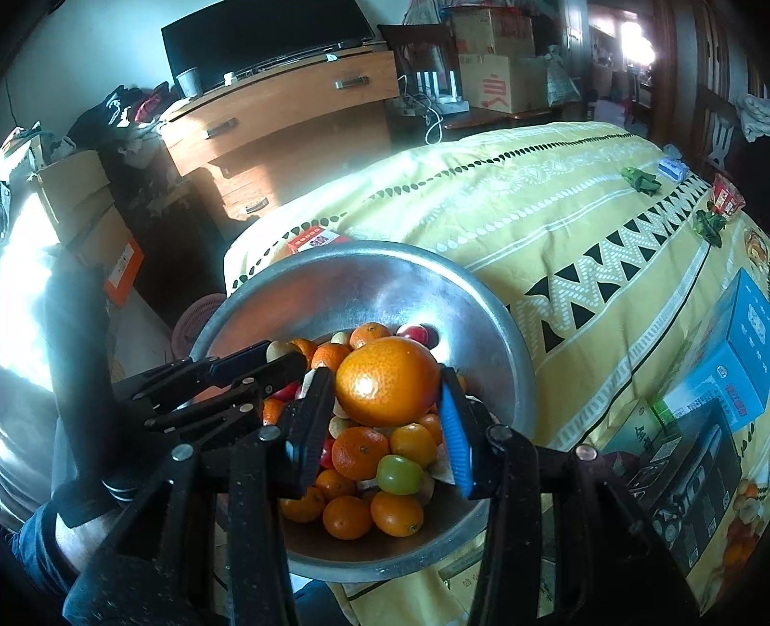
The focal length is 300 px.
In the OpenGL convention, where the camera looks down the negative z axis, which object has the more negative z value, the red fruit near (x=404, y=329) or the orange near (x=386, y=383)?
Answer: the red fruit
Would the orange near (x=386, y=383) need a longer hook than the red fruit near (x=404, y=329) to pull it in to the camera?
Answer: no
